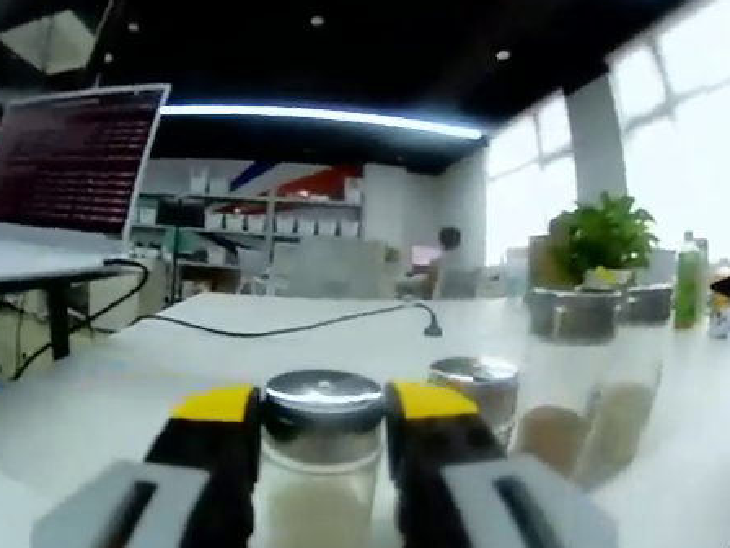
[INFO] camera-to-pixel column 189, row 209 distance: 3.52 m
[INFO] camera range to pixel column 416, row 263: 3.54 m
[INFO] depth at pixel column 447, row 129: 3.86 m
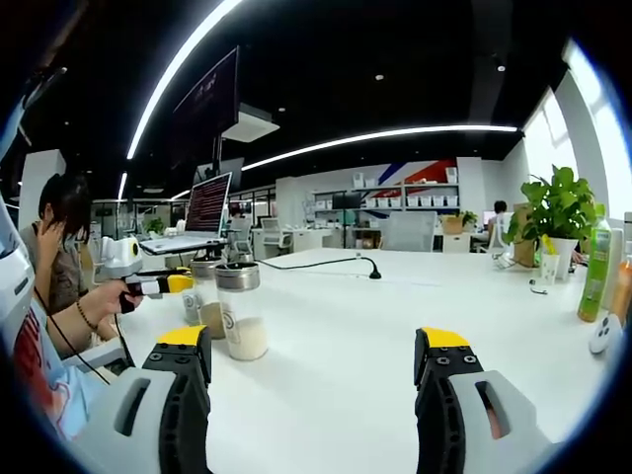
[INFO] camera-to-pixel column 334, row 370 distance: 0.21 m
[INFO] camera range to pixel column 360, row 276: 0.64 m
[INFO] depth at pixel column 193, row 142: 0.69 m
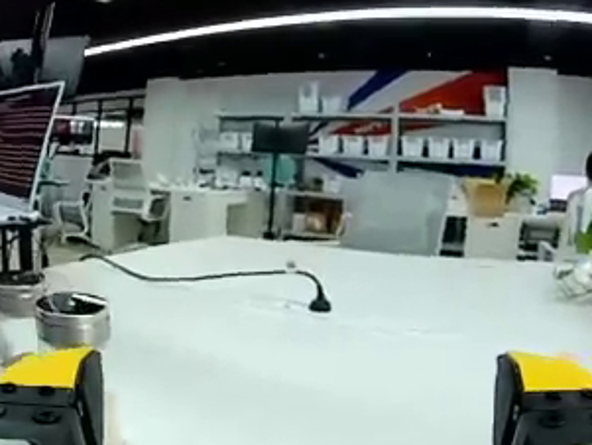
[INFO] camera-to-pixel column 447, row 121 distance: 4.88 m
[INFO] camera range to pixel column 307, row 282: 0.84 m
[INFO] depth at pixel column 488, row 225: 2.73 m
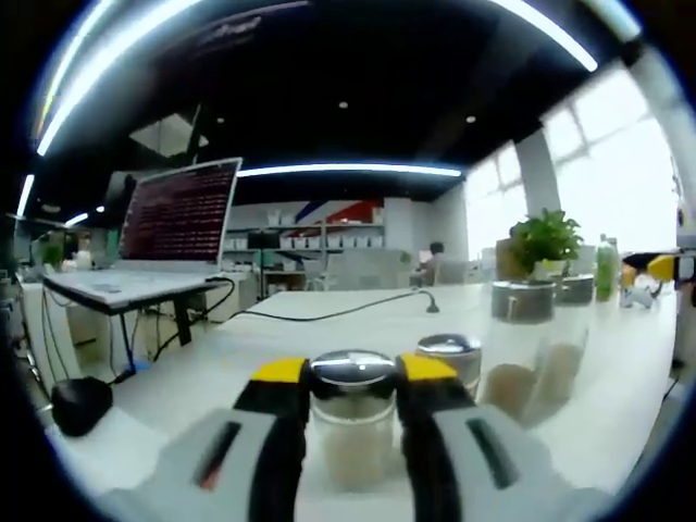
[INFO] camera-to-pixel column 525, row 191 distance: 2.41 m
[INFO] camera range to pixel column 188, row 285: 0.26 m
[INFO] depth at pixel column 442, row 318: 0.53 m
